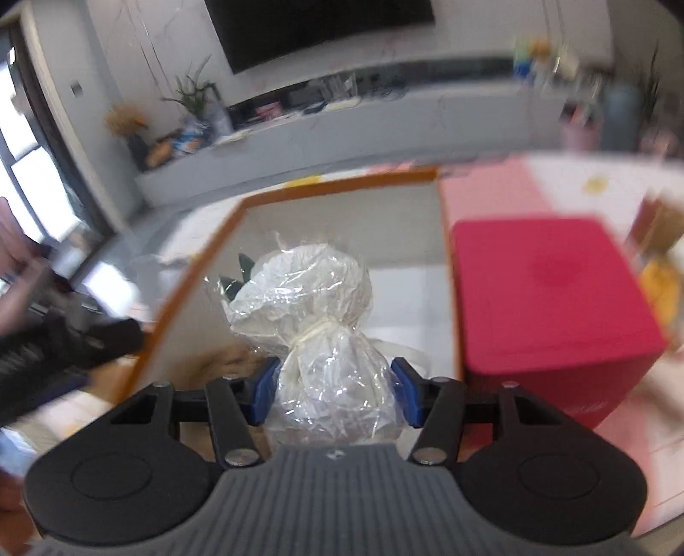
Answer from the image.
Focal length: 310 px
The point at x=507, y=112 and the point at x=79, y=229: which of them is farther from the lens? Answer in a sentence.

Of the point at x=507, y=112 and the point at x=79, y=229, the more remote from the camera is the point at x=79, y=229.

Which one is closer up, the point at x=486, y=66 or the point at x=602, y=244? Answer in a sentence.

Of the point at x=486, y=66 and the point at x=602, y=244, the lower depth value goes to the point at x=602, y=244.

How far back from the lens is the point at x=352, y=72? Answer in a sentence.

In this image, the depth of the point at x=352, y=72 is roughly 1.46 metres.

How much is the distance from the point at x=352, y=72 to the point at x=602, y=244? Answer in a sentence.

A straight line from the point at x=352, y=72 to the point at x=602, y=244 would be 1.75 metres long.

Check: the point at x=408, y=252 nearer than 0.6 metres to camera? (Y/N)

Y

